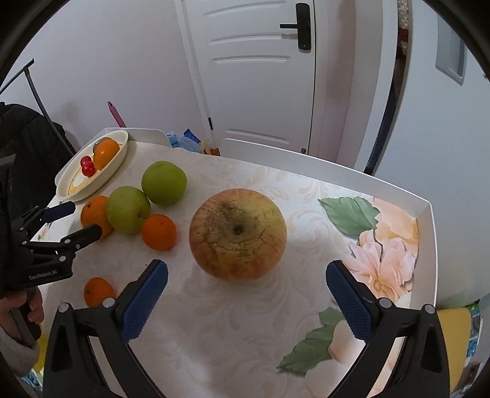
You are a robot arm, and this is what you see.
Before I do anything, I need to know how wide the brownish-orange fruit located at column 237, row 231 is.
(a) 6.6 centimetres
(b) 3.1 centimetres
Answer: a
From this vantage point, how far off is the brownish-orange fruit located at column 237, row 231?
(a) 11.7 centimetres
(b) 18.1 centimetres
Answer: a
